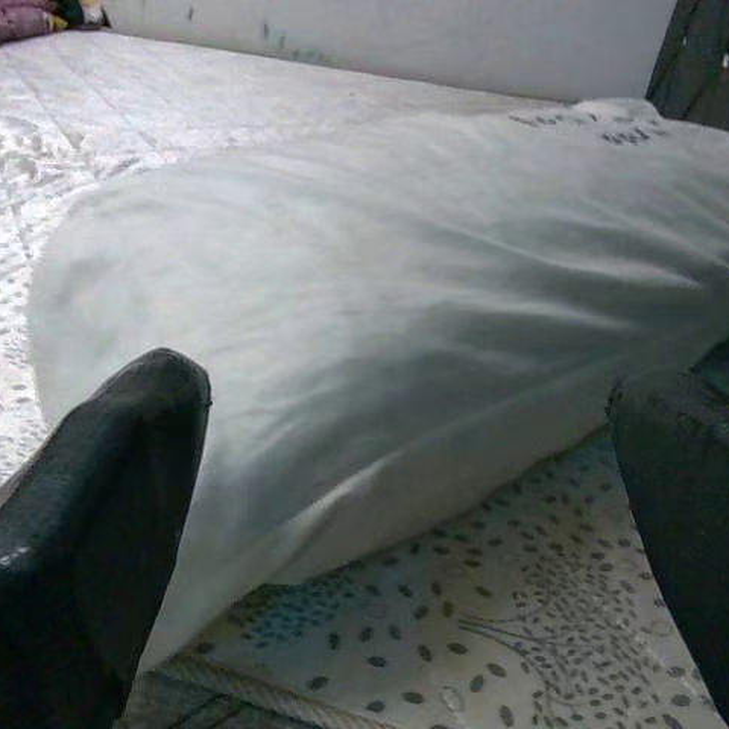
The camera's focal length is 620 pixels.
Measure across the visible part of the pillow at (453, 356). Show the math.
Real size: about 23.2 cm
Edge pixels: (342, 134), (513, 476)
Size in pixels = sqrt((513 - 342)^2 + (476 - 134)^2) = 382 px
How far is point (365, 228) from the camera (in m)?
0.298
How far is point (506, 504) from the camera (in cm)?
36.2
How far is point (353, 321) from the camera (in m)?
0.253
